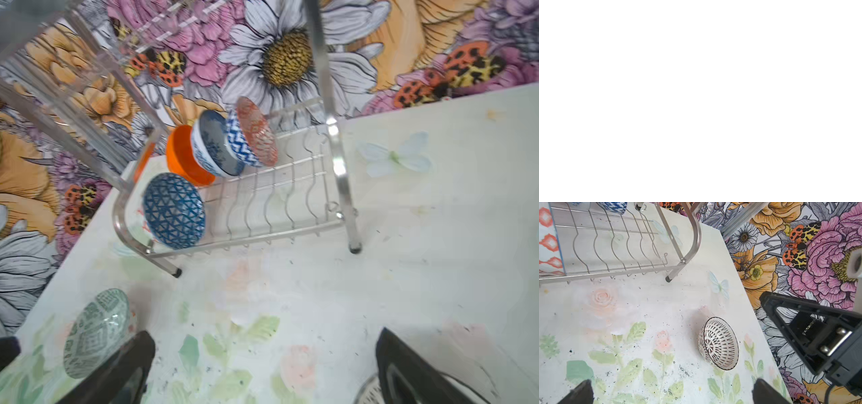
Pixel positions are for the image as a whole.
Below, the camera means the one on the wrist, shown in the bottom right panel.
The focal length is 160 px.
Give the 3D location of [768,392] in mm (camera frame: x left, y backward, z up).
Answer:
(-33, -91, -42)

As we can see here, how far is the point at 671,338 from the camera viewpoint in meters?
0.37

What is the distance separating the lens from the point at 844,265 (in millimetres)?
589

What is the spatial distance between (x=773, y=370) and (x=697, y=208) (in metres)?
0.56

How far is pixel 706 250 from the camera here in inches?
24.91

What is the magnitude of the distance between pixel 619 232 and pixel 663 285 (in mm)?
166

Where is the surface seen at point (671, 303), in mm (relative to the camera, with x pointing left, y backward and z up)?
(77, -413, 1)

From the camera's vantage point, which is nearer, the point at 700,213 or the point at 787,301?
the point at 787,301

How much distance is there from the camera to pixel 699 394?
370mm

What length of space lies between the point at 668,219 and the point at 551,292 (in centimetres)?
42.4

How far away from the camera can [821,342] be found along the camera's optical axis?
0.598ft

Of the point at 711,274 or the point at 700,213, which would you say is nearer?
the point at 711,274

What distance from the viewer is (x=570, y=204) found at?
0.23m

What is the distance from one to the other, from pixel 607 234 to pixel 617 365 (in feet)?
0.91

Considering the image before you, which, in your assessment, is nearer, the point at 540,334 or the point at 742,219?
the point at 540,334

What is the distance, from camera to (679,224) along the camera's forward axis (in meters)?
0.58

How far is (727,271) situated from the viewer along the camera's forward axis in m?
0.69
